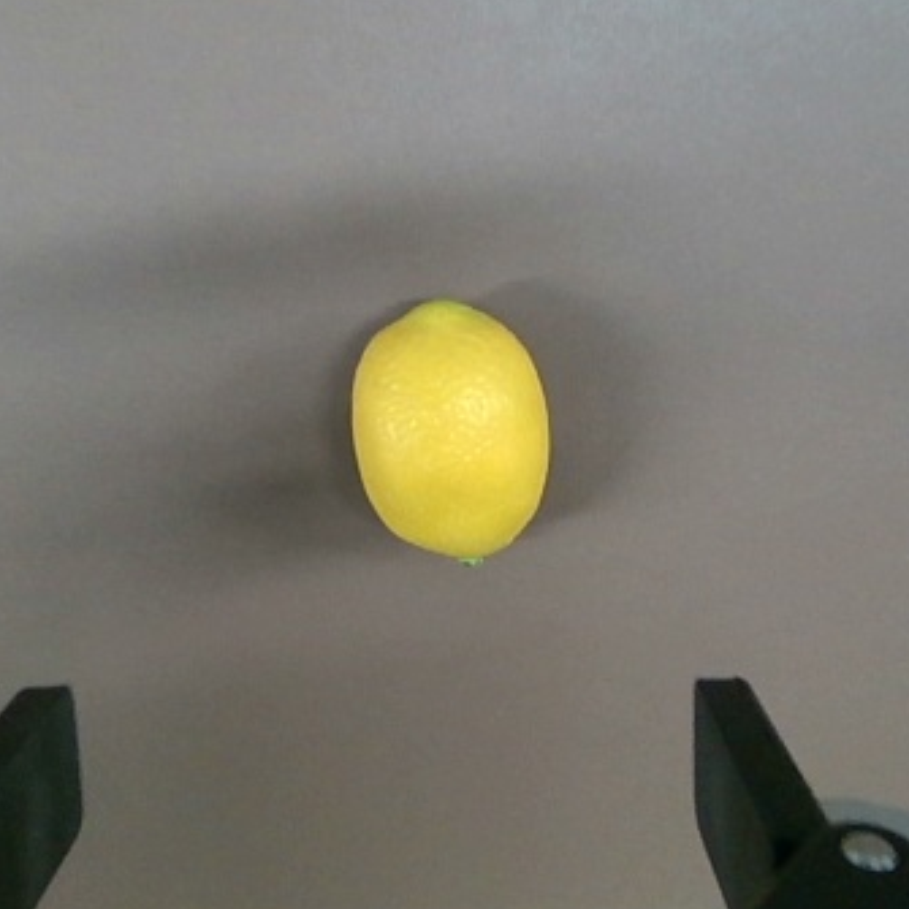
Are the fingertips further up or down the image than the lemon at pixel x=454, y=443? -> Down.
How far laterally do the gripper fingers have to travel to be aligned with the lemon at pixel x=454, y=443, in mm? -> 12 millimeters right.
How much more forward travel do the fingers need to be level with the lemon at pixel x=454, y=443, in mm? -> Roughly 170 millimeters.
